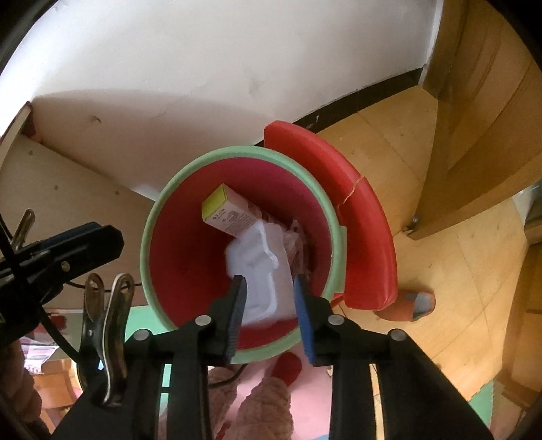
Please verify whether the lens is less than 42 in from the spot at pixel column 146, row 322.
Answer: yep
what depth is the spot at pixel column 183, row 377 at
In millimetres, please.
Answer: 49 mm
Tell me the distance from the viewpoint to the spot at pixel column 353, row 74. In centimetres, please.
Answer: 52.5 cm
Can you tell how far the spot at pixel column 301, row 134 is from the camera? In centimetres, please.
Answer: 22.9 cm
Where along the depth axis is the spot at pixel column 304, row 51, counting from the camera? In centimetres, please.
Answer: 39.0 cm
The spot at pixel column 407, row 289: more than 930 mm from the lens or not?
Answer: nope
